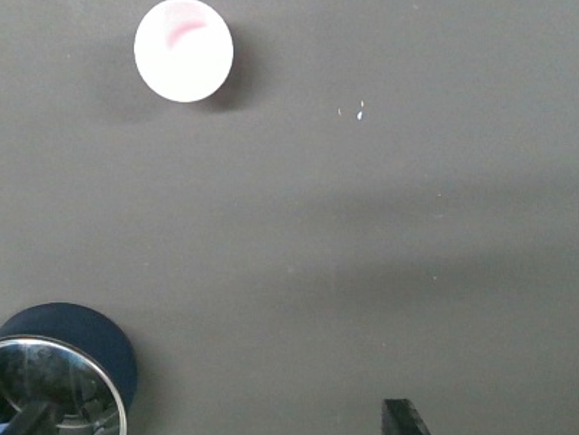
I'd like the distance from the camera to pixel (415, 359). (in m) A rough figure will do.
Answer:
0.60 m
Is the dark blue pot more distant from the camera than 0.39 m? Reply YES or NO.
Answer:
YES
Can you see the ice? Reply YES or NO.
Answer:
NO
